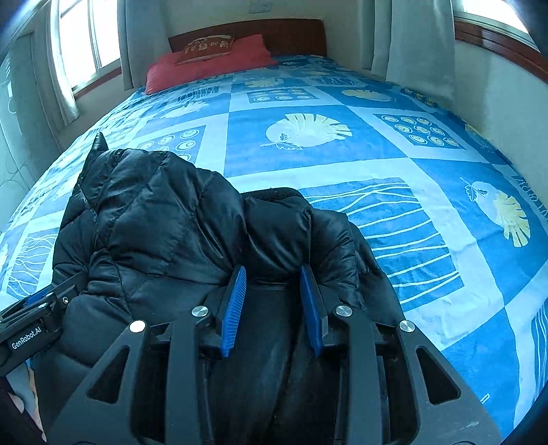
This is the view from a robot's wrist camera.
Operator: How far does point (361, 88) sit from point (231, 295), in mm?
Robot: 664mm.
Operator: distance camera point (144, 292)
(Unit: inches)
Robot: 3.8in.
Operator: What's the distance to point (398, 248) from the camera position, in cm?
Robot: 14.8cm.
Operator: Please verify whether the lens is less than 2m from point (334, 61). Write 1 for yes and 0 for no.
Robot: 1
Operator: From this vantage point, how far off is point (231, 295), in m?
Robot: 0.084m.
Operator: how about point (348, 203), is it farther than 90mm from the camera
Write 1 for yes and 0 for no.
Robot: 1
